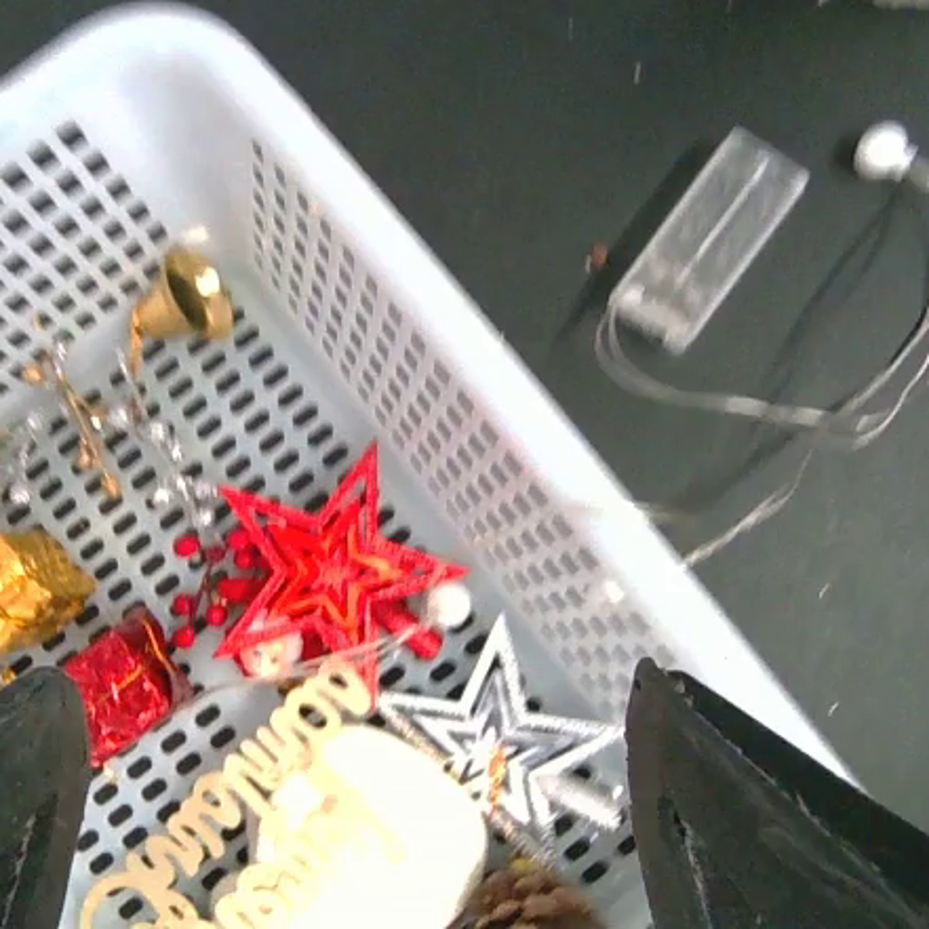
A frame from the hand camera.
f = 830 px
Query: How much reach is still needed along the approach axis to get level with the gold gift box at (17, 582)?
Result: 15.4 centimetres
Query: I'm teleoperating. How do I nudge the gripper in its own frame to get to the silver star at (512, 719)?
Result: right by 5.1 centimetres, then down by 14.3 centimetres, then forward by 14.4 centimetres
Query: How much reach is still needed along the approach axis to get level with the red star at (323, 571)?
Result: 16.8 centimetres
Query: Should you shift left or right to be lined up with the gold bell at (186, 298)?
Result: left
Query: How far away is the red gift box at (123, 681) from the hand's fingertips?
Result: 19.8 centimetres
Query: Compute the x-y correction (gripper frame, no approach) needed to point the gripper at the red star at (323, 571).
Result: left by 1.5 centimetres, then down by 9.9 centimetres
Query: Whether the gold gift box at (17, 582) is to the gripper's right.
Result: no
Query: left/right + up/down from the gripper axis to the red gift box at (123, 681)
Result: left by 7.9 centimetres, then down by 12.0 centimetres
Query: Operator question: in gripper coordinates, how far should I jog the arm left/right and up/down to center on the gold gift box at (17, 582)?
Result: left by 11.7 centimetres, then down by 9.5 centimetres
